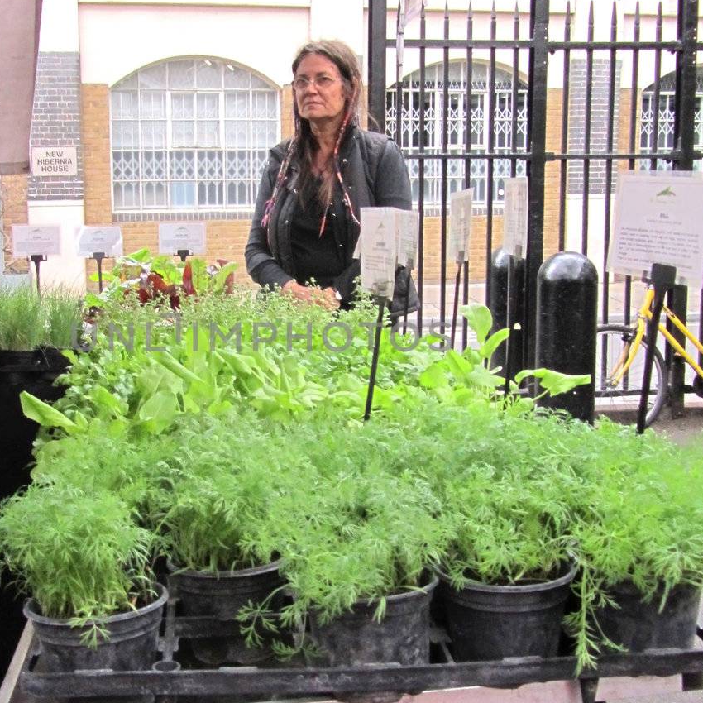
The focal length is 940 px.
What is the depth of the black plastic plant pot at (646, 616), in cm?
136.3
